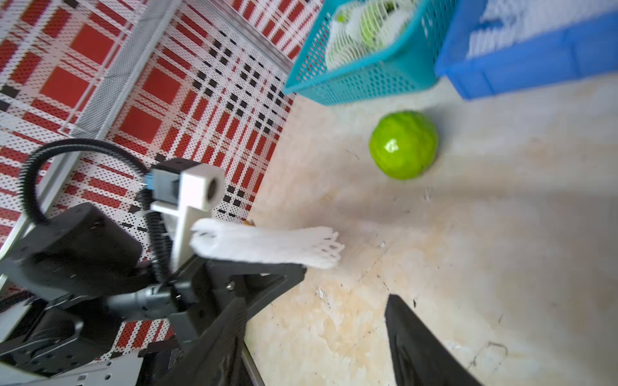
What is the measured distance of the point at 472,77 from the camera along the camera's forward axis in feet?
0.72

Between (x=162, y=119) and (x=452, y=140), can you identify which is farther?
(x=162, y=119)

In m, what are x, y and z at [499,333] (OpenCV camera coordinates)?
(0.143, 0.102, 0.164)

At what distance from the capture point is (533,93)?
0.671 ft

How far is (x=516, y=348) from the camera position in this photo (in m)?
0.15

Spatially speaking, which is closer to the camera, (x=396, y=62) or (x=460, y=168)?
(x=460, y=168)

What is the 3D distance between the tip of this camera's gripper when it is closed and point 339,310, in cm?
21.2

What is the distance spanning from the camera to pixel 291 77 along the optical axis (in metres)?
0.50

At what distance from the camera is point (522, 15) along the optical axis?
8.18 inches

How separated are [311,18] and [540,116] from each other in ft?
2.00

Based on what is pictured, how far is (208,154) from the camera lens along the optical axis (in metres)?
0.66

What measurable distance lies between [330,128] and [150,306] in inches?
16.06

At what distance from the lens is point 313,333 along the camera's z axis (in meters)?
0.30

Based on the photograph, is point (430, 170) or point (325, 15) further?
point (325, 15)

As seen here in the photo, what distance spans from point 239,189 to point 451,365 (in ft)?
2.34

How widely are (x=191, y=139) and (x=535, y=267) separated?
724 millimetres

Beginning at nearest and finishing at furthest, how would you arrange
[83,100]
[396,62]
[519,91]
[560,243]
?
[560,243] → [519,91] → [396,62] → [83,100]

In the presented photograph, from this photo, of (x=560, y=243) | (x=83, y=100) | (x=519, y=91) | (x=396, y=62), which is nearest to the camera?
(x=560, y=243)

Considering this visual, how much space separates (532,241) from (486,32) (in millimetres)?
209

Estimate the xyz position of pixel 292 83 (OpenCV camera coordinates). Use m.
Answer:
(-0.043, -0.230, 0.502)

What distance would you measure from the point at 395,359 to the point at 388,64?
0.932 feet

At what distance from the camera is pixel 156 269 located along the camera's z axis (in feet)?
0.57

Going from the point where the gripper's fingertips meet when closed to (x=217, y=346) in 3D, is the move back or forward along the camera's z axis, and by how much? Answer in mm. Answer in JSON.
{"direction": "back", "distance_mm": 25}

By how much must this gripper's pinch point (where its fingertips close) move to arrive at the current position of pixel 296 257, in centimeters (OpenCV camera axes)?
(-1.2, 0.1, 8.0)

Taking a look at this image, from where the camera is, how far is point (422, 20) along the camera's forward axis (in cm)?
23.1

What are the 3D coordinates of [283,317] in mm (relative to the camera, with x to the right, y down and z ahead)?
(-46, 198, 360)

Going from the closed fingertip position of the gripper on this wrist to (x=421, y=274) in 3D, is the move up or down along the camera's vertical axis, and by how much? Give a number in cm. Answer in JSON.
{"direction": "down", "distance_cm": 3.1}
